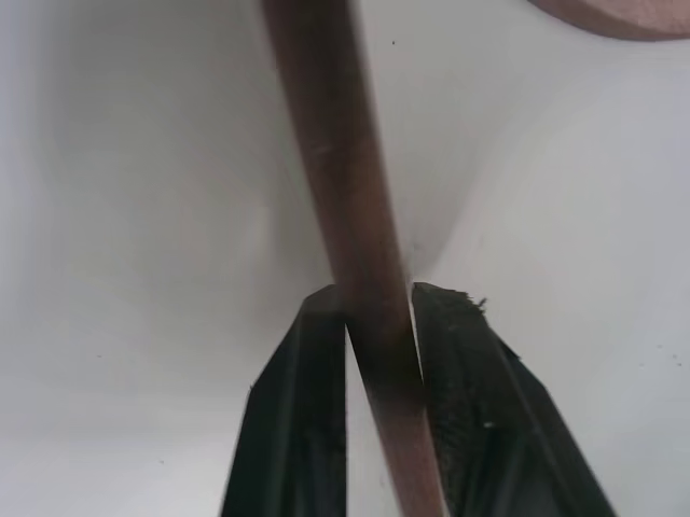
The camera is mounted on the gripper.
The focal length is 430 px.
- Next: depth of the spot at [114, 250] minus depth of the pole at pixel [345, 183]. Answer in a sentence.
- That's about 0.032m.
- At what distance from the camera does the spot at [127, 268] appear? Answer in a sentence.
- The depth is 0.106m.
- What's the camera depth reading for the spot at [389, 347]? Tell me briefly.
- Around 0.083m.
- Please identify which of the spot at [262, 210] and the spot at [542, 410] is nearest the camera. Tell me briefly.
- Should be the spot at [542, 410].
- Of the two, the spot at [490, 65] and the spot at [377, 224], which one is farther back? Answer in a sentence.
- It's the spot at [490, 65].
- Distance, the pole at pixel [345, 183] to the spot at [542, 410]? Answer in a sentence.
- I'd say 0.046m.
- I need the actual distance from the spot at [127, 268] to the spot at [114, 250], not the on-screen one. Tell me briefly.
- Around 0.005m, point to point.
